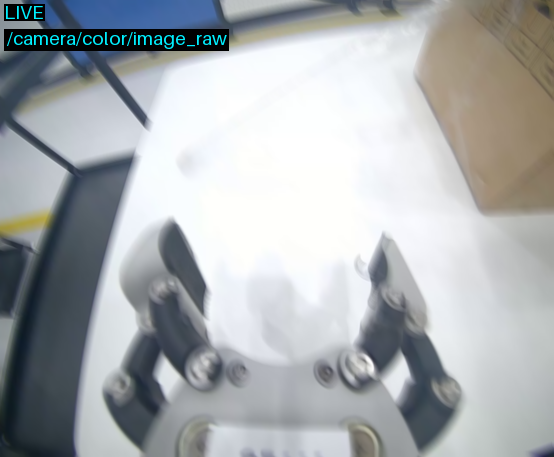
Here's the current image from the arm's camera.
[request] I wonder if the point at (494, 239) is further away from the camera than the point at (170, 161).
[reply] nope
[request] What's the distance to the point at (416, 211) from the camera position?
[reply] 204 mm
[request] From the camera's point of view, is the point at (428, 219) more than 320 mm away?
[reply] nope
